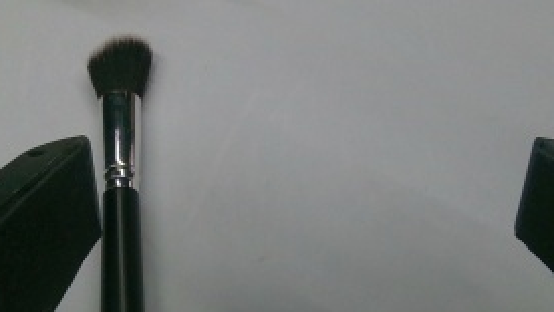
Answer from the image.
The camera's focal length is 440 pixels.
depth check: point x=73, y=19 vs point x=232, y=262, which is farther
point x=73, y=19
Distance from the makeup brush seen at x=119, y=202 to point x=536, y=164?
11 cm
In terms of distance from the camera, by what margin does point x=260, y=37 exceed the makeup brush seen at x=119, y=202?
7 cm
Distance to point x=309, y=180 exceeds distance to point x=536, y=164 by how much?
8 cm
Is it more than 7 cm from the camera to point x=550, y=296? Return a boolean.
true
Between point x=260, y=37 and point x=309, y=180, what's the distance?
9 cm
Give the depth of point x=315, y=280 relative to the camera.
14 cm
